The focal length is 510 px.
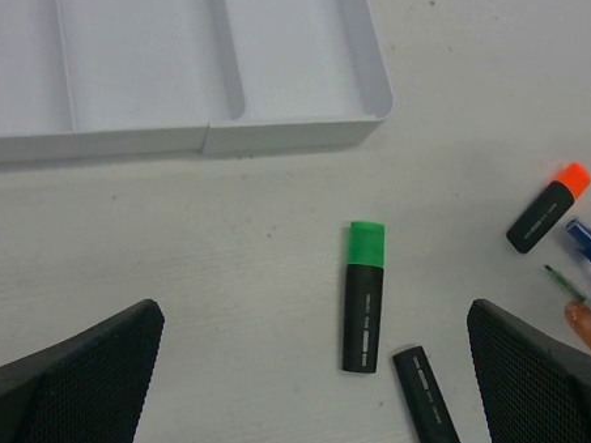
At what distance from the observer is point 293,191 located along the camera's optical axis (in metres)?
0.37

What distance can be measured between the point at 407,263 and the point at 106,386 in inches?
11.50

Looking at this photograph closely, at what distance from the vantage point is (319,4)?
0.42 metres

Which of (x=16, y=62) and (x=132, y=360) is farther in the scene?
(x=16, y=62)

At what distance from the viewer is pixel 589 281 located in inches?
16.69

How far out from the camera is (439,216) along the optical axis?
39.8 centimetres

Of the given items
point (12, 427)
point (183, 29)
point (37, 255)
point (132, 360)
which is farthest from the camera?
point (183, 29)

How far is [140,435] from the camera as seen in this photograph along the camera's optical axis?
298 millimetres

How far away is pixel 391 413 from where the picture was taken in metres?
0.34

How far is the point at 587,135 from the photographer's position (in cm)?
47.2

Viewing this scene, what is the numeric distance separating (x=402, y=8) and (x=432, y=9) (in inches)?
1.24

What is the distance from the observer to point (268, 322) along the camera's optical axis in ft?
1.11

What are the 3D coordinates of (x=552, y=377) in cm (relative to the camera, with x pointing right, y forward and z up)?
(4.9, 9.2, -3.0)

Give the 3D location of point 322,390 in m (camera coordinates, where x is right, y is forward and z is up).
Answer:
(0.018, 0.334, -0.112)

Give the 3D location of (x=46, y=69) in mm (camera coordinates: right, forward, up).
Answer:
(-156, 337, 95)

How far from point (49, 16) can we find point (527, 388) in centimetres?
36.3

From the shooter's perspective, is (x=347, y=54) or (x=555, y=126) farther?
(x=555, y=126)

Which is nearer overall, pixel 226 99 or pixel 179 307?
pixel 179 307

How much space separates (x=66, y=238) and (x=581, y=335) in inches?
15.57

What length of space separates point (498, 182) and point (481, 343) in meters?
0.33

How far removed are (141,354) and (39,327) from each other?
0.648 ft

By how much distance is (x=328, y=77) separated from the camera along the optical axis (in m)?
0.40

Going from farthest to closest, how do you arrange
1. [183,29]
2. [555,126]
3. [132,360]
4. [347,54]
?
[555,126] > [347,54] > [183,29] > [132,360]
